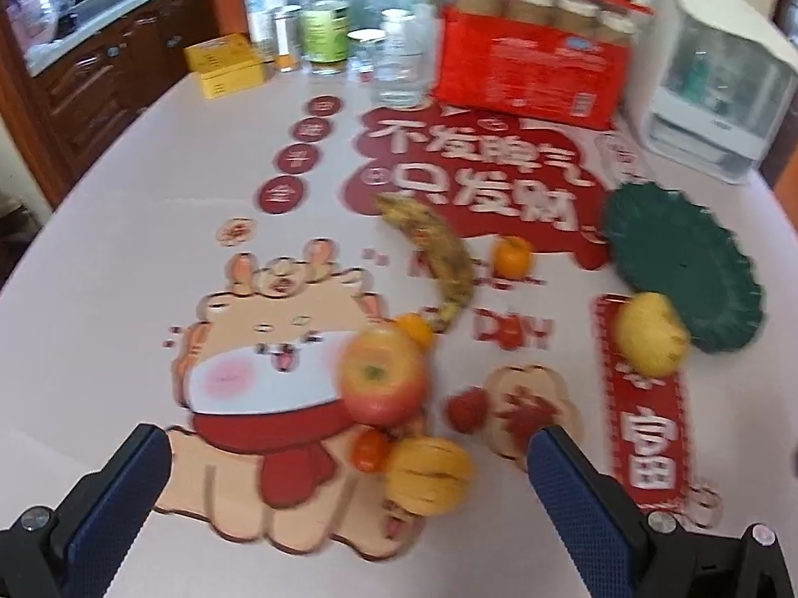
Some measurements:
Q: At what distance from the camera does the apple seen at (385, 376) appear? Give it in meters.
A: The estimated depth of the apple seen at (385, 376) from the camera is 0.265 m.
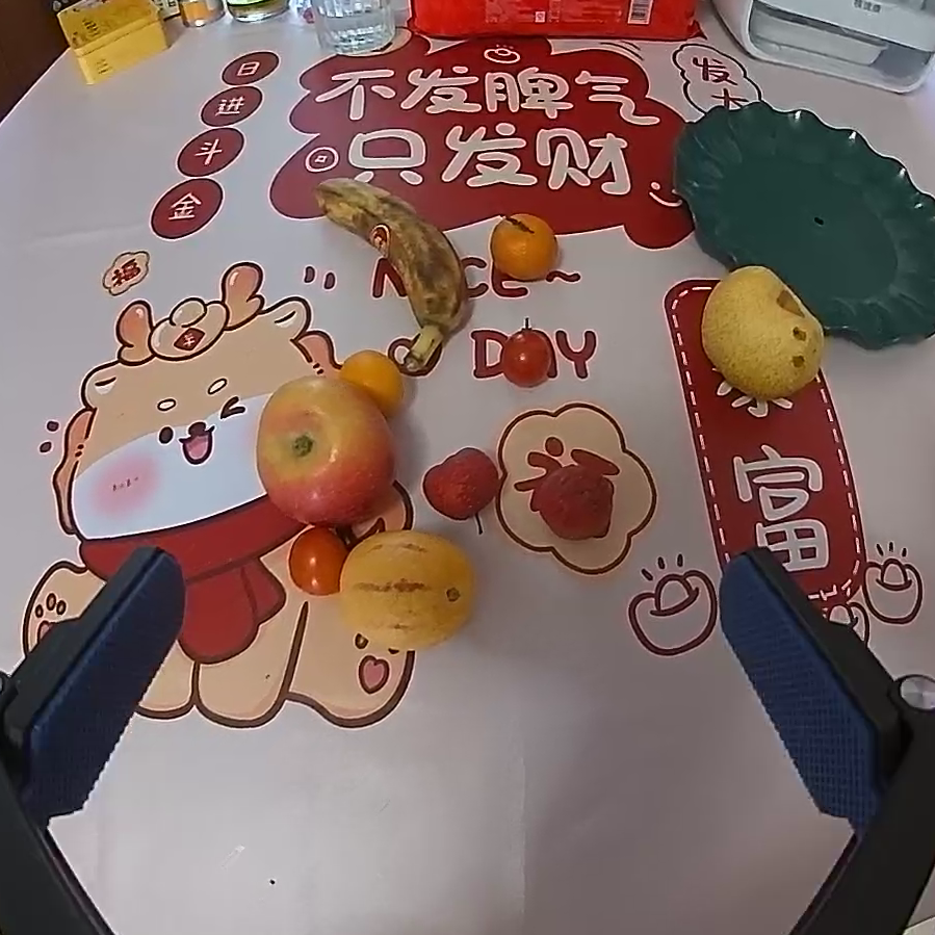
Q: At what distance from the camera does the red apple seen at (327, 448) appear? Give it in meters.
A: The estimated depth of the red apple seen at (327, 448) from the camera is 0.265 m.
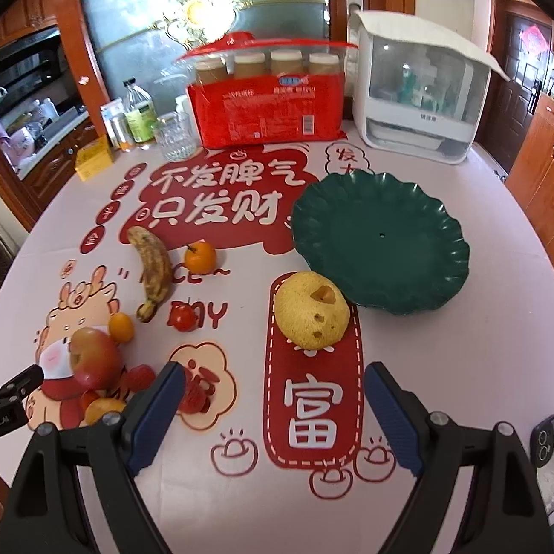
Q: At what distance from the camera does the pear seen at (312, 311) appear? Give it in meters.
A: The estimated depth of the pear seen at (312, 311) from the camera is 0.211 m.
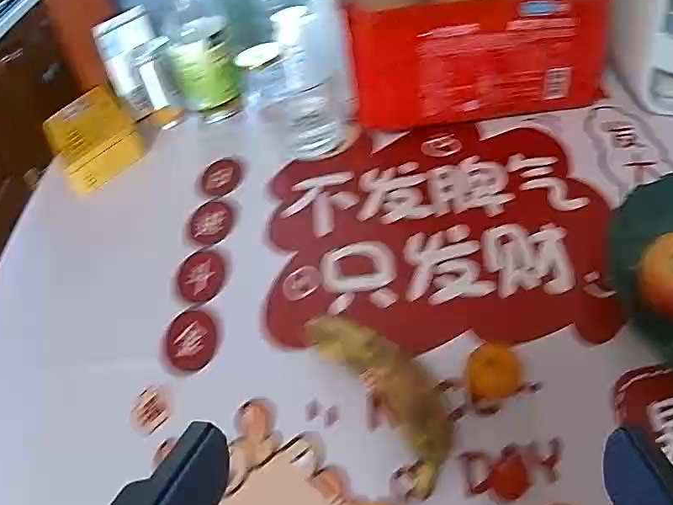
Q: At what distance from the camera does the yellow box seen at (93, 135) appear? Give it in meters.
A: The estimated depth of the yellow box seen at (93, 135) from the camera is 0.525 m.
